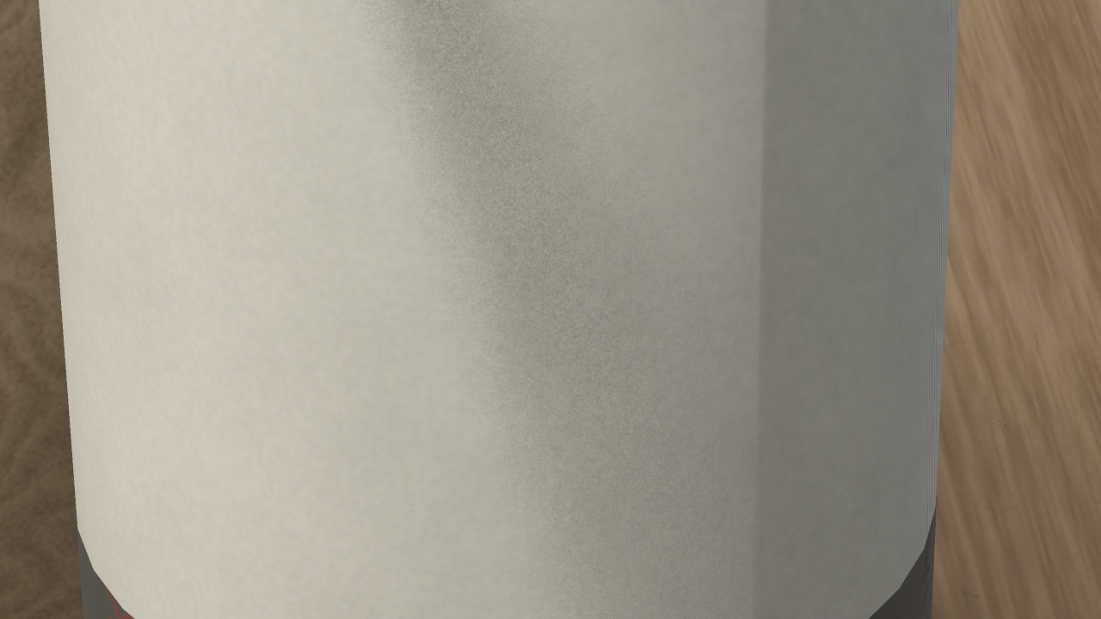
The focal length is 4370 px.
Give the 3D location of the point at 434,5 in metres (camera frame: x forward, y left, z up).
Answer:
(0.372, 0.010, 0.026)

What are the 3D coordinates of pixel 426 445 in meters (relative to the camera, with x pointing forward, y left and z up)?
(0.394, 0.011, -0.012)

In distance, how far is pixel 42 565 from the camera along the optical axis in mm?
485

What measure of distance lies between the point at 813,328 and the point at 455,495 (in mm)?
36

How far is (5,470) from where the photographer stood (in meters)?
0.476

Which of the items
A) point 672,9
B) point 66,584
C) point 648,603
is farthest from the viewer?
point 66,584

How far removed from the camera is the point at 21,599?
0.485 meters

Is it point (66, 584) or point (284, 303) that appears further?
point (66, 584)

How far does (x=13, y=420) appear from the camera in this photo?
474mm

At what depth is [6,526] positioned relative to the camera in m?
0.480

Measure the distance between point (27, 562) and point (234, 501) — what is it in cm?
8.3

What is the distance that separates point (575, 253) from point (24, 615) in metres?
0.125

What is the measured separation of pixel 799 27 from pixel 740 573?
56mm

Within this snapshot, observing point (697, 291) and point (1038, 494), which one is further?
point (1038, 494)

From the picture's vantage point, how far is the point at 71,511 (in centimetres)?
48.4

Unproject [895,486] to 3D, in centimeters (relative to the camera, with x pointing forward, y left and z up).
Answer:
(42.2, -3.3, -1.7)

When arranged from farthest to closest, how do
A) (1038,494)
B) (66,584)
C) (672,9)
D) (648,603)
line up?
(1038,494), (66,584), (648,603), (672,9)

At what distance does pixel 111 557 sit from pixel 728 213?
78 millimetres

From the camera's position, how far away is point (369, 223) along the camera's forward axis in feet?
1.259

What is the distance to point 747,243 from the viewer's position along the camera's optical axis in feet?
1.281

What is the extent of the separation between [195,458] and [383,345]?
2.7 centimetres

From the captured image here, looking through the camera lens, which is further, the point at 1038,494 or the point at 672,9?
the point at 1038,494

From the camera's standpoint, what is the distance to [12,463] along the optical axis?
0.476m
